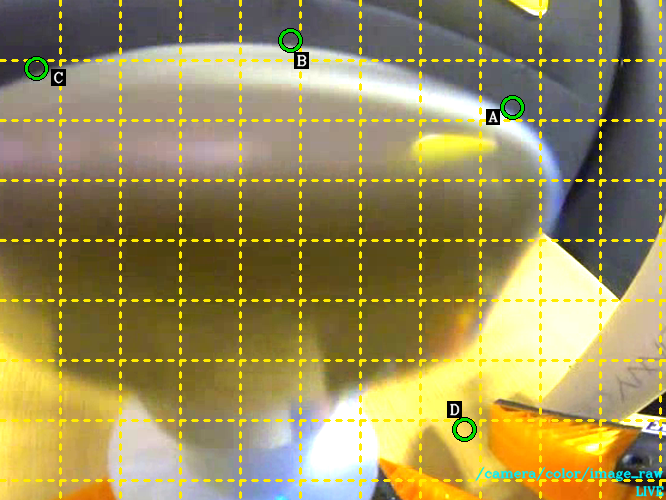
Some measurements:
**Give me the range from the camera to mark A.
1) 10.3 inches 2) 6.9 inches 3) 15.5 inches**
3)

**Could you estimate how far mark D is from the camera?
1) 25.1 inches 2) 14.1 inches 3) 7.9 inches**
3)

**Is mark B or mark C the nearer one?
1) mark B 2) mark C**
2)

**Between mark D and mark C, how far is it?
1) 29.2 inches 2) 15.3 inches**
2)

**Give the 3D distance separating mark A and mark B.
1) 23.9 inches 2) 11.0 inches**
2)

